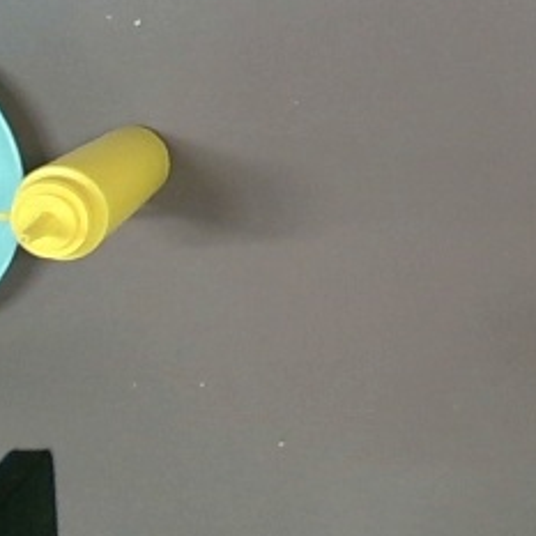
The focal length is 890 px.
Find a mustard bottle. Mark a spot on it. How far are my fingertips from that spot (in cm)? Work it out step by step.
Where the fingertips would meet: at (326, 475), depth ≈ 16.4 cm
Mustard bottle: at (93, 192), depth ≈ 43.4 cm
Forward = object depth - fingertip depth = 43.4 - 16.4 = 27.0 cm
Right of the fingertips ≈ -13.2 cm
Down from the fingertips ≈ -4.0 cm
Distance = √(forward² + right² + down²) = √(27.0² + (-13.2)² + (-4.0)²) = 30.3 cm
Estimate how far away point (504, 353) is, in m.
0.59
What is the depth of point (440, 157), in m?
0.57
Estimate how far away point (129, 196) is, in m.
0.48
